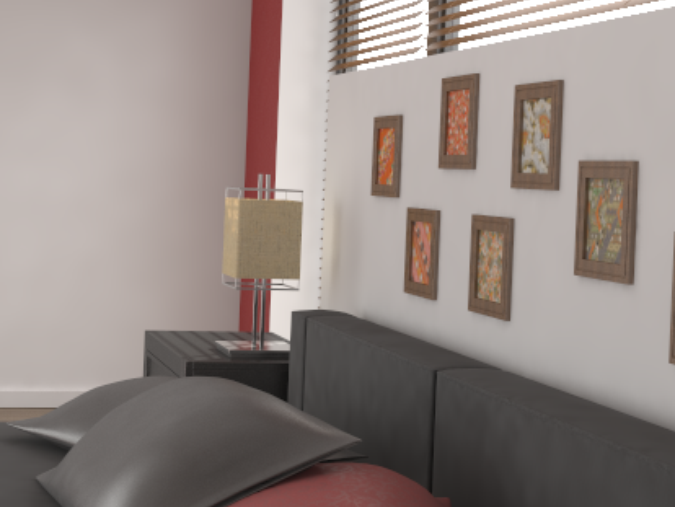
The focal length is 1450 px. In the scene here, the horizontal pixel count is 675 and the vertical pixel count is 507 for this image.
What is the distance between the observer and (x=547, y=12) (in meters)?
3.52

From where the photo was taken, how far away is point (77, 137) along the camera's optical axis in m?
5.41

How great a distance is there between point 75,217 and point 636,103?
3.40 metres

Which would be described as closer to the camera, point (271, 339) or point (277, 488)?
point (277, 488)

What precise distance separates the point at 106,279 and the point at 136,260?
134mm

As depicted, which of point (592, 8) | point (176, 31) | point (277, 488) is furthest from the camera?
point (176, 31)

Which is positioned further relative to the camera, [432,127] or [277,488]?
[432,127]

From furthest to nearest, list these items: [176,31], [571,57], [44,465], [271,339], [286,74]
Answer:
[176,31] > [286,74] > [271,339] > [44,465] > [571,57]

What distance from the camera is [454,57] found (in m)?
3.16

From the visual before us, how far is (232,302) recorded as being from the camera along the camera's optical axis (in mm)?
5615

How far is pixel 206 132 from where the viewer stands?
218 inches

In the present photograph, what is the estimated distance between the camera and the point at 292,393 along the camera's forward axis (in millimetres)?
3682

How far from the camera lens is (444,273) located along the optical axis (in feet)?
10.5

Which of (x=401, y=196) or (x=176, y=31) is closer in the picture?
(x=401, y=196)

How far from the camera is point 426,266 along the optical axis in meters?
3.30

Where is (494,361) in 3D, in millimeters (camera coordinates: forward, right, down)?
(2912, 311, 213)

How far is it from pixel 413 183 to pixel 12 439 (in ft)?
3.56

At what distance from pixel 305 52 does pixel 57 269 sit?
4.12ft

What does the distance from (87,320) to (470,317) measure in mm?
2717

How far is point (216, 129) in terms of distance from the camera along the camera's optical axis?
5.55 meters

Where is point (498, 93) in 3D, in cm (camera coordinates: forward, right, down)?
(292, 32, -32)

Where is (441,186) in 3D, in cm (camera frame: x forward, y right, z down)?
(322, 23, -15)

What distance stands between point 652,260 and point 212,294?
343cm
